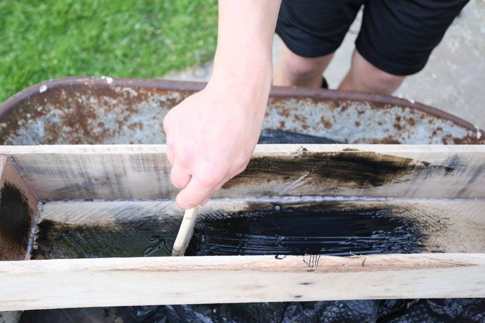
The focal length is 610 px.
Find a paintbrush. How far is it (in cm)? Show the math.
Position in the image: (185, 231)
Endpoints: (176, 256), (197, 205)
Apparent size = √((197 − 176)² + (256 − 205)²) = 55 px
Real size ≈ 5.5 cm
Depth = focal length × real size / apparent size = 610 × 5.5 / 55 = 61.0 cm
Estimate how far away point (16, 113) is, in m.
0.676
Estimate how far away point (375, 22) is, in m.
0.707
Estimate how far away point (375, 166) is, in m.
0.664
